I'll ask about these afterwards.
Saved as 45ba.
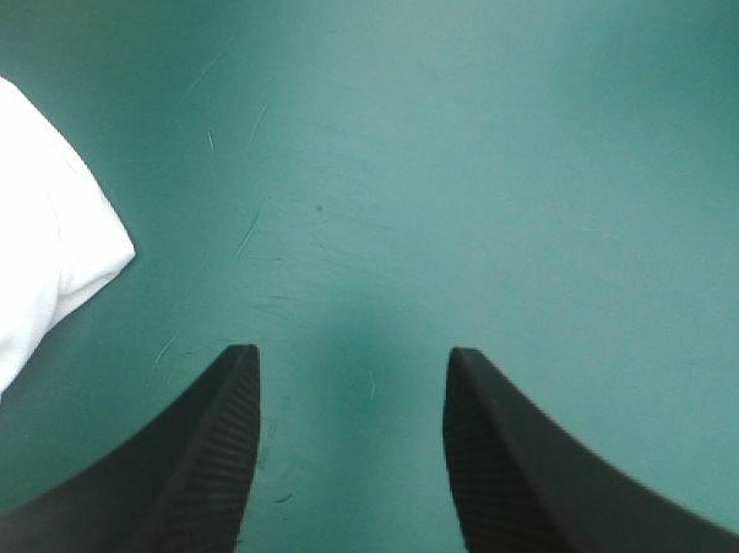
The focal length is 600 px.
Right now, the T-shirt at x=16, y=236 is 278 millimetres from the gripper tips.
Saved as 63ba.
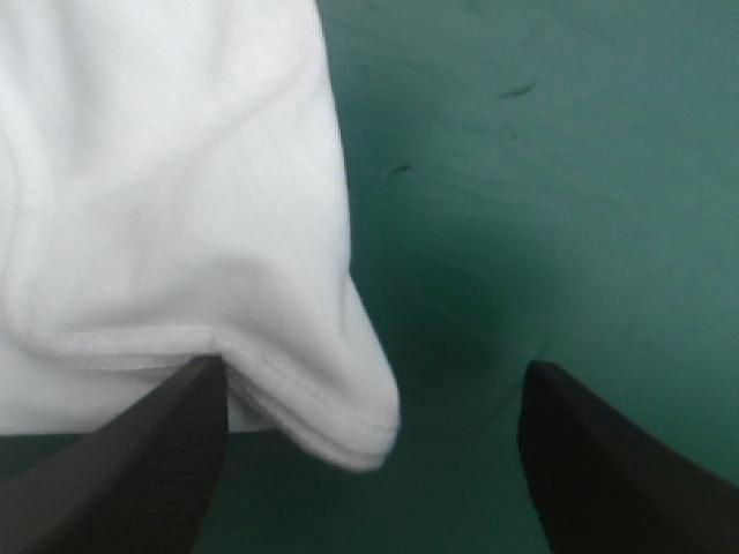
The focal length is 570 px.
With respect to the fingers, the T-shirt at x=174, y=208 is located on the left.
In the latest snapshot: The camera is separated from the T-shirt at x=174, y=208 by 119 millimetres.
